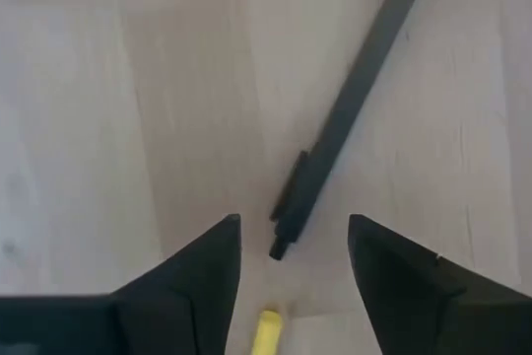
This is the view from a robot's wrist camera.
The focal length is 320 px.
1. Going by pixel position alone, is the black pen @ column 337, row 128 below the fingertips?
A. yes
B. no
B. no
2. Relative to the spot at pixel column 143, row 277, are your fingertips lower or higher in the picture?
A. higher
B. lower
A. higher
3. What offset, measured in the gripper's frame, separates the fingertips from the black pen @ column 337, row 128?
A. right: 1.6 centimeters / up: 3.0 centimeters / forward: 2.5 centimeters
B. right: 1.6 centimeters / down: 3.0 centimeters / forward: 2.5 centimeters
A. right: 1.6 centimeters / up: 3.0 centimeters / forward: 2.5 centimeters
